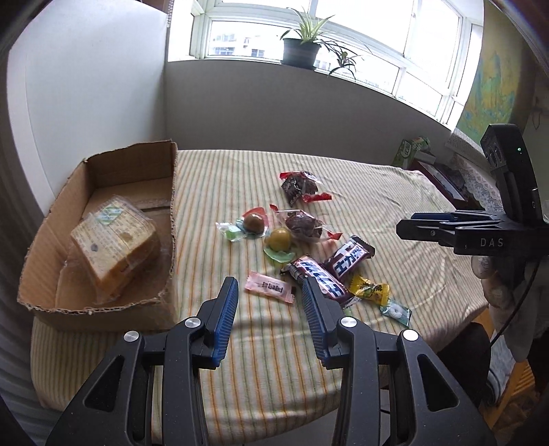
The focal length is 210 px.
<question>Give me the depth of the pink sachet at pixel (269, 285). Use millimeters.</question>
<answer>201 millimeters</answer>
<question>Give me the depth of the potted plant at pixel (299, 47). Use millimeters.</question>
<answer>555 millimeters</answer>
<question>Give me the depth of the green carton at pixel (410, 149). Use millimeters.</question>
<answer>823 millimeters</answer>
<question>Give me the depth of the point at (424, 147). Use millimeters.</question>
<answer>791 millimeters</answer>
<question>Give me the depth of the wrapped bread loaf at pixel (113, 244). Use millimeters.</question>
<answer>157 millimeters</answer>
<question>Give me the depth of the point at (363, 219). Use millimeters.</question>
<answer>311 millimeters</answer>
